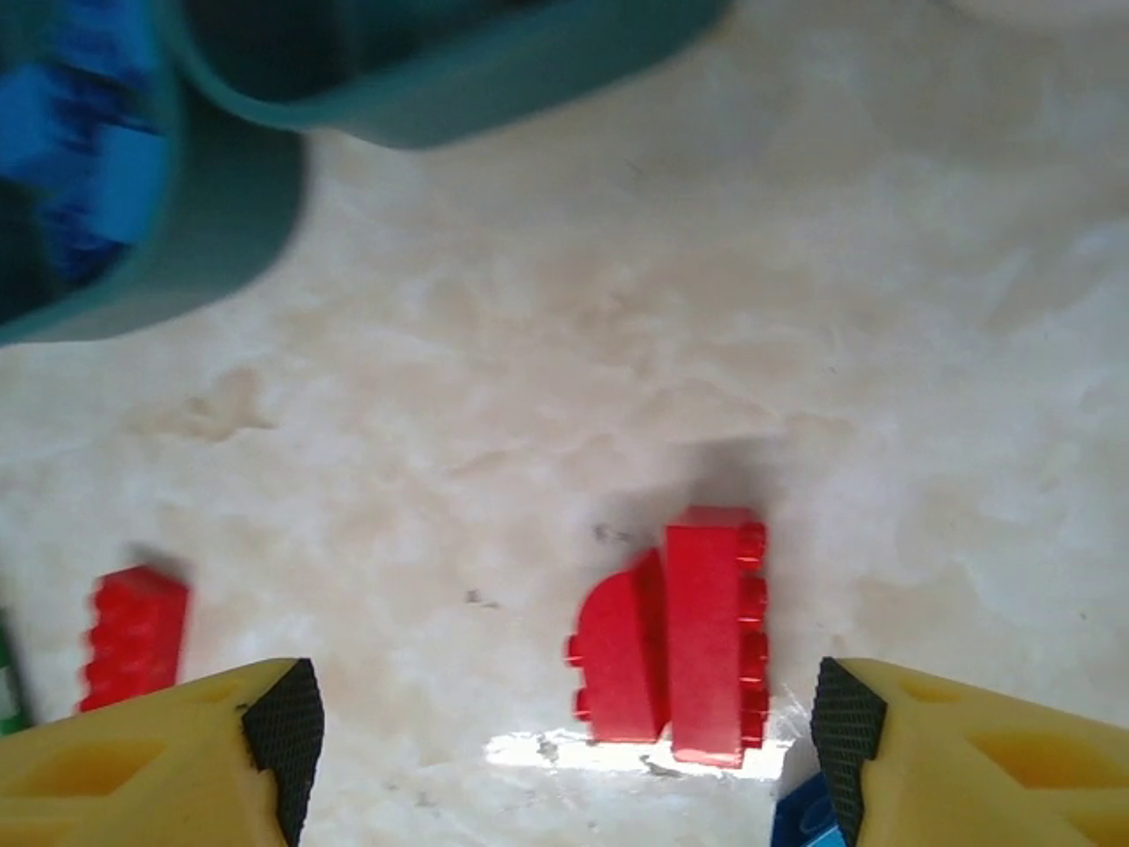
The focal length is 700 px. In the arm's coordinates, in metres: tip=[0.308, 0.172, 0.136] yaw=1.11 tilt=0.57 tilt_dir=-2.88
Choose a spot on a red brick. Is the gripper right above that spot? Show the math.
Red brick: pixel (136, 636)
Where the gripper would land: (706, 558)
Offset right in the image ≈ -0.228 m
Offset up in the image ≈ -0.052 m
Image right, in the arm's axes = (cos(yaw), sin(yaw)) = (cos(1.11), sin(1.11)) = (0.445, 0.896)
Image up, in the arm's axes = (-sin(yaw), cos(yaw)) = (-0.896, 0.445)
Move = offset right * image right + offset up * image up = -0.228 * (0.445, 0.896) + (-0.052) * (-0.896, 0.445) = (-0.055, -0.227) m
Goal = tip + move = (0.308, 0.172) + (-0.055, -0.227) = (0.253, -0.055) m
Distance to move = sqrt((-0.055)^2 + (-0.227)^2) = 0.234 m
Lined up (within 0.02 m)? 0.234 >= 0.02, so no
